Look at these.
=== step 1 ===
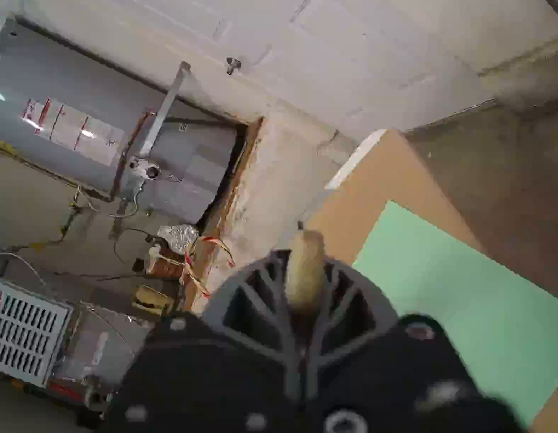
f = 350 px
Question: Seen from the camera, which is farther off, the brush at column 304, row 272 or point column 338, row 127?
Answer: point column 338, row 127

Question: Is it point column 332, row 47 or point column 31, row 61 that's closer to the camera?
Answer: point column 332, row 47

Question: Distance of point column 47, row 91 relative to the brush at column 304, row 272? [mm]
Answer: 1856

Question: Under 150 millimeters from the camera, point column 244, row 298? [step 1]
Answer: Yes

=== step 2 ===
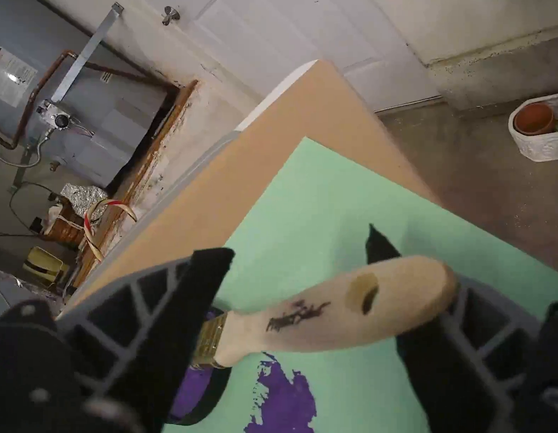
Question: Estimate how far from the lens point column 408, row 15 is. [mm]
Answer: 842

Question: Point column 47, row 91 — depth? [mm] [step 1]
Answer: 1476

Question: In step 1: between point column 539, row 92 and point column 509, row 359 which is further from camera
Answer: point column 539, row 92

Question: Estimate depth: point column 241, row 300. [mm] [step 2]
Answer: 218

